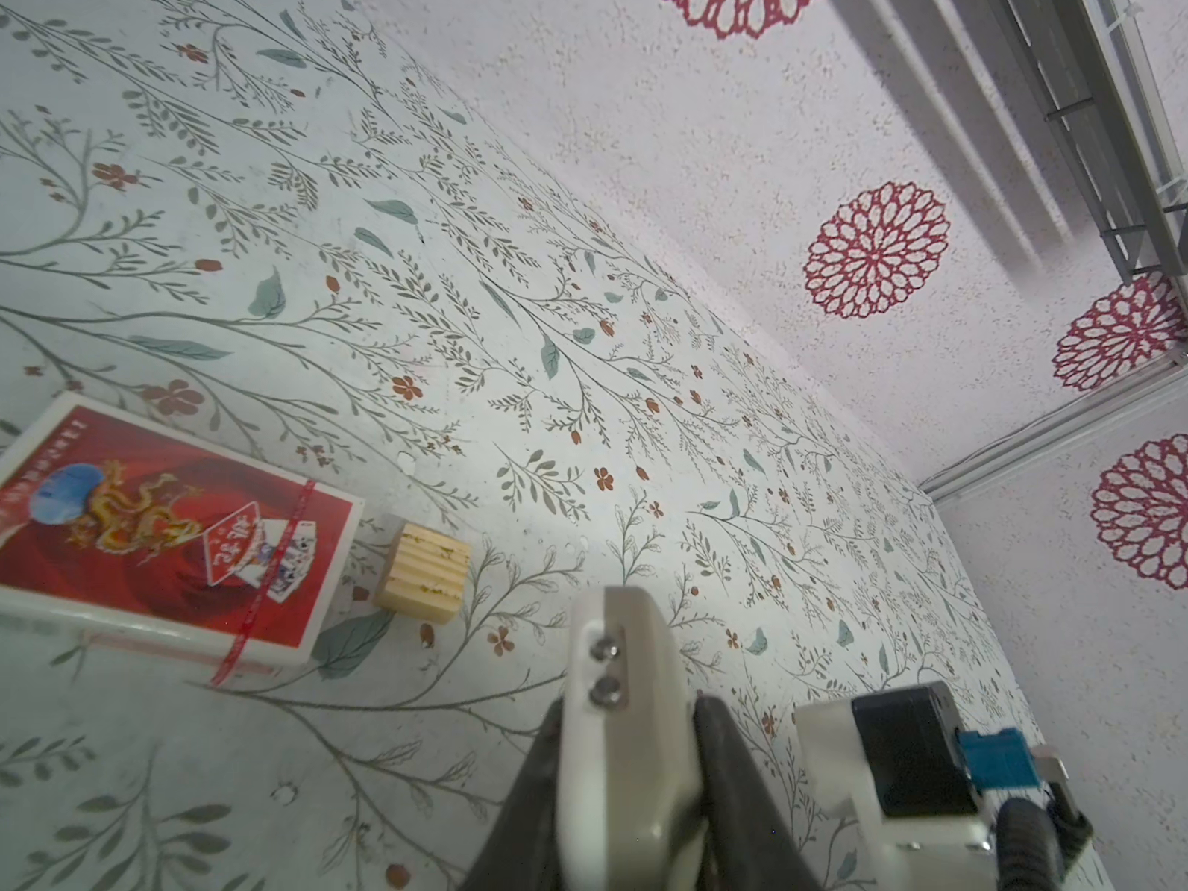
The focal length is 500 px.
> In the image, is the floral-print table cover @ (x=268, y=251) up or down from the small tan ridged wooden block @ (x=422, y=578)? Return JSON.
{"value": "up"}
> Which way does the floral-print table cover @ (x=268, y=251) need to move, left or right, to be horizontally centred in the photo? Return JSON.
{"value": "right"}
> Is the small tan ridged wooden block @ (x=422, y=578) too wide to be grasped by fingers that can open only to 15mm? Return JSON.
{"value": true}
